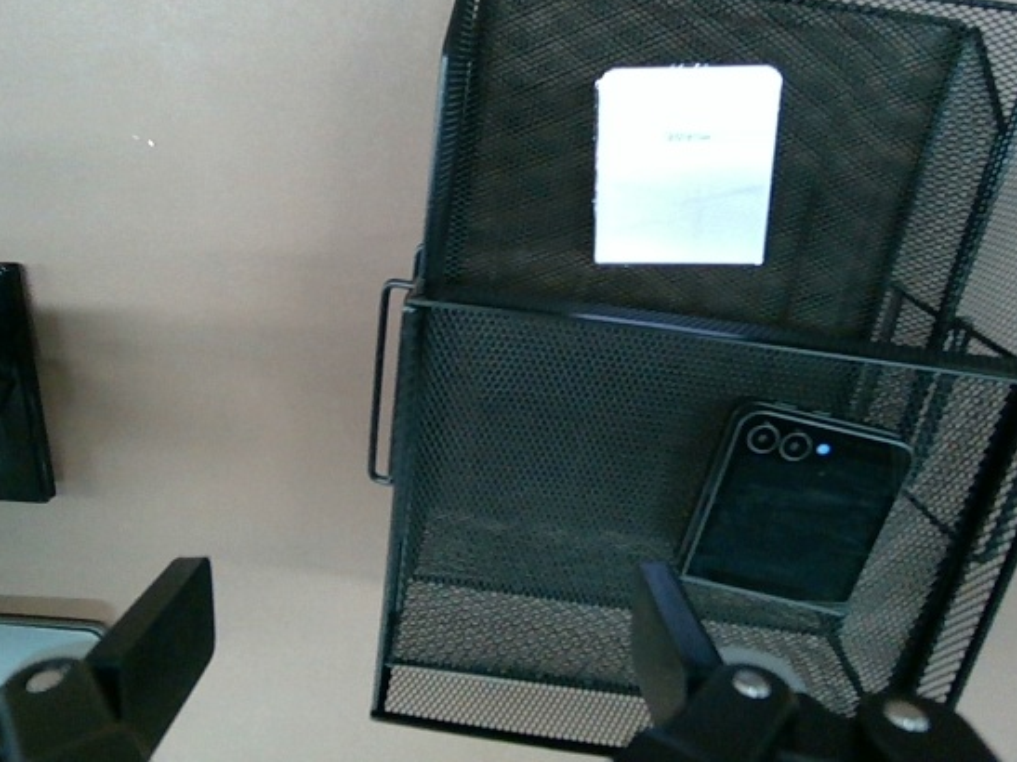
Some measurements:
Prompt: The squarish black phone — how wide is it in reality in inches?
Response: 3 inches

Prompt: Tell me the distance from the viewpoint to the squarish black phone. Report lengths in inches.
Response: 11 inches

